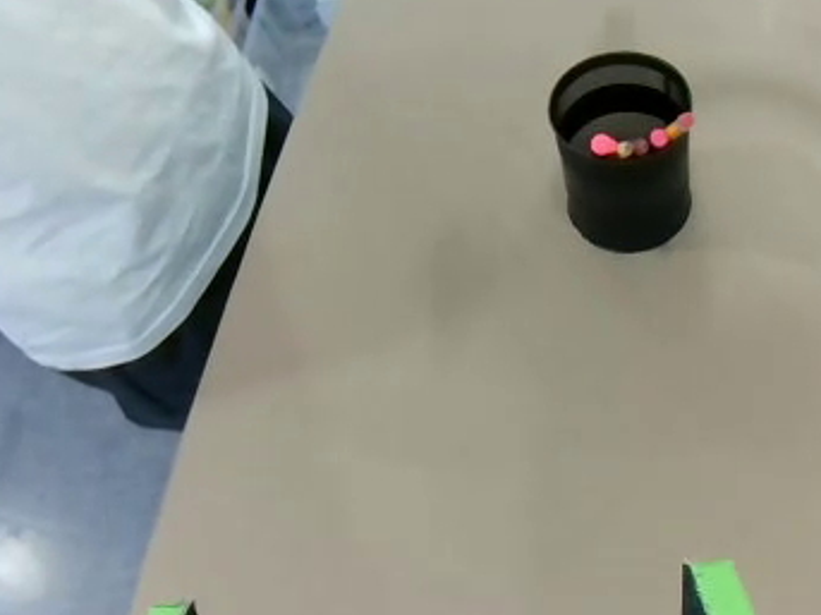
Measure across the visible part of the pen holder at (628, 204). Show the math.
Physical span ~ 12.4 cm
Opposite edges: (621, 53), (621, 250)
Apparent span = 250 - 53 = 197 px
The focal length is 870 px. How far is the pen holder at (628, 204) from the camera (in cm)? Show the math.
Distance from the camera = focal length * physical span / apparent span = 870 * 12.4 / 197 = 54.8 cm
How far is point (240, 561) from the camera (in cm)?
52.5
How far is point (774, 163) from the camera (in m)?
0.548
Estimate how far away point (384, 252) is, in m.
0.591
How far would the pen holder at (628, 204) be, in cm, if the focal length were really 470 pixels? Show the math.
Distance from the camera = focal length * physical span / apparent span = 470 * 12.4 / 197 = 29.6 cm
